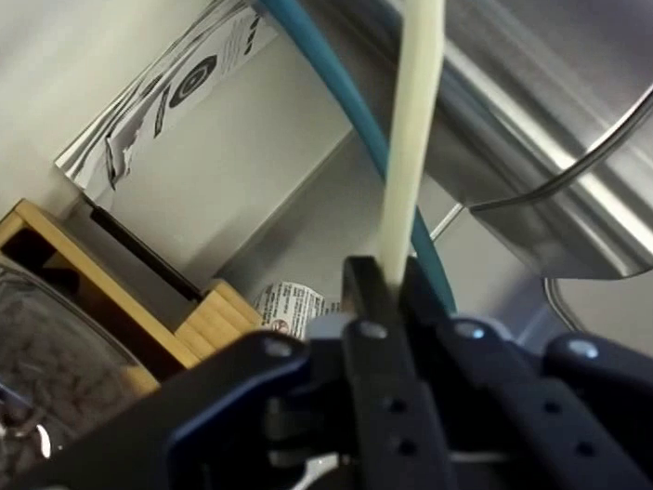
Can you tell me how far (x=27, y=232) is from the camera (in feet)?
1.15

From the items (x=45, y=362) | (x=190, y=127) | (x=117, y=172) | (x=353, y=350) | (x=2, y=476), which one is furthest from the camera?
(x=190, y=127)

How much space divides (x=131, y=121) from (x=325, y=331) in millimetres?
271

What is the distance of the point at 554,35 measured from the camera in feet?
0.78

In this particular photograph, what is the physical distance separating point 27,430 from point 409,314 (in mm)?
103

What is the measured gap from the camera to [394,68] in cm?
26.1

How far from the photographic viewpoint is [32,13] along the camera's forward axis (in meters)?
0.21

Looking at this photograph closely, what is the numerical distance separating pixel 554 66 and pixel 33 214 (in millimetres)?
259

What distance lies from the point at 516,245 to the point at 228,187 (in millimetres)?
223

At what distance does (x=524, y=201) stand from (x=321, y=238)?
0.24 meters

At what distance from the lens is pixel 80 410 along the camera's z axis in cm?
18.6

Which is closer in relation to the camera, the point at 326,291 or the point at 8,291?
the point at 8,291

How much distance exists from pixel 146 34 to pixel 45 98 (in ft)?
0.21

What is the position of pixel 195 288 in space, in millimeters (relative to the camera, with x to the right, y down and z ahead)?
(-89, 30, 456)

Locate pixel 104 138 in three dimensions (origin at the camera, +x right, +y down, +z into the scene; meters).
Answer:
(-0.119, -0.057, 0.353)

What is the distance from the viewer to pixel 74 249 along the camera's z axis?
0.35 metres

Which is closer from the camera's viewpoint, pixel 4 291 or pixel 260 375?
pixel 260 375

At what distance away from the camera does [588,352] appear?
12.4 centimetres

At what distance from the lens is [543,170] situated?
0.823 feet

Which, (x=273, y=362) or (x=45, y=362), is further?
(x=45, y=362)

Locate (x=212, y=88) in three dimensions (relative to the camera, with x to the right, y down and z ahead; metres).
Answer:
(-0.081, -0.111, 0.474)

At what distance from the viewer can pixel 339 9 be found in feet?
0.84

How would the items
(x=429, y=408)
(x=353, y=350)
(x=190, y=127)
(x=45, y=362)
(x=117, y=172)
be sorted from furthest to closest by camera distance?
(x=190, y=127) > (x=117, y=172) > (x=45, y=362) > (x=353, y=350) > (x=429, y=408)
